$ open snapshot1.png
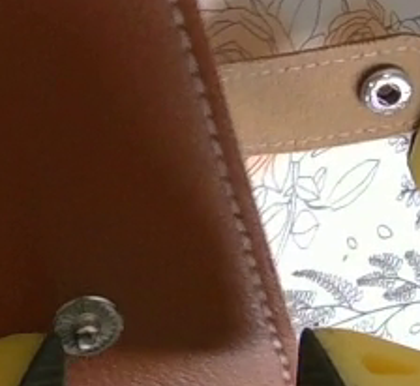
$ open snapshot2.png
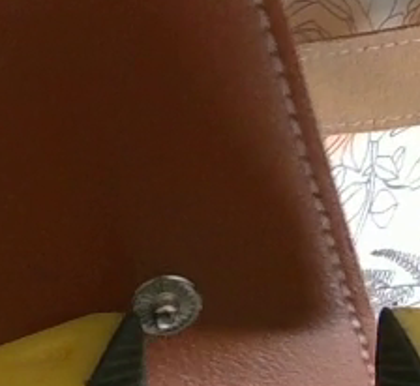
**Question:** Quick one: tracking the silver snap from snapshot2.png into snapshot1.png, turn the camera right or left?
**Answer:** Left

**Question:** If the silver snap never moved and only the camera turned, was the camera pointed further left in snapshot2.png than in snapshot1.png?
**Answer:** Yes

